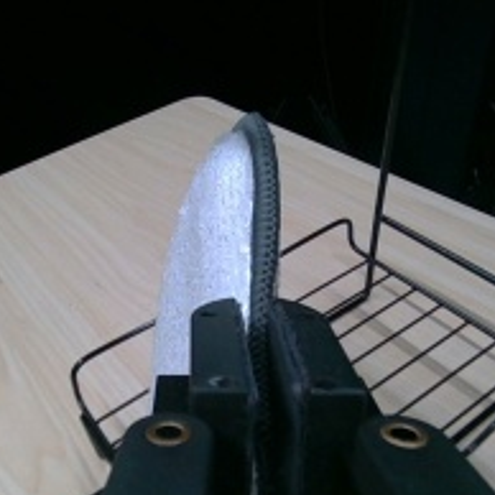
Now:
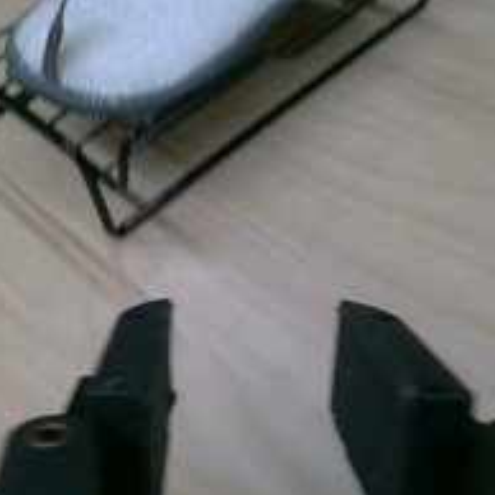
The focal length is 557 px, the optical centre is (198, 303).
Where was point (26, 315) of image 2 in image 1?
out of view
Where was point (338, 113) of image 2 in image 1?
out of view
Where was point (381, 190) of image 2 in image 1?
out of view
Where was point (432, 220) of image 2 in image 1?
out of view
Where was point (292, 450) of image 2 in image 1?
out of view
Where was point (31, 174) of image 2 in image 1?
out of view
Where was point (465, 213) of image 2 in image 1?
out of view
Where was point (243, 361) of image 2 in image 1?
out of view
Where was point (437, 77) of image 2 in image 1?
out of view
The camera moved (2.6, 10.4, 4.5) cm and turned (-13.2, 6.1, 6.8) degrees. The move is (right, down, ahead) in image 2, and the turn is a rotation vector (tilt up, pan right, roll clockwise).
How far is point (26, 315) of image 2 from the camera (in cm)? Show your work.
Same point in image 1: out of view, so can't triangulate
Depth: about 19.6 cm
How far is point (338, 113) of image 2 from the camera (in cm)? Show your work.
Same point in image 1: out of view, so can't triangulate
Depth: about 23.1 cm
